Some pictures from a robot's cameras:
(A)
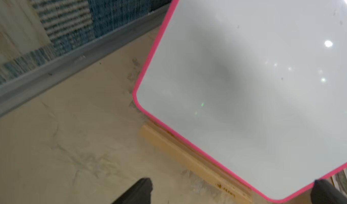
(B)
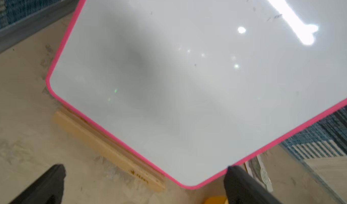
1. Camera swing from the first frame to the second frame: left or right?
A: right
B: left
A
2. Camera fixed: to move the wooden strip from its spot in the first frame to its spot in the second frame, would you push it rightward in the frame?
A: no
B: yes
A
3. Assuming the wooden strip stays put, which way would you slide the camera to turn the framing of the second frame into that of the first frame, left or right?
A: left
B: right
A
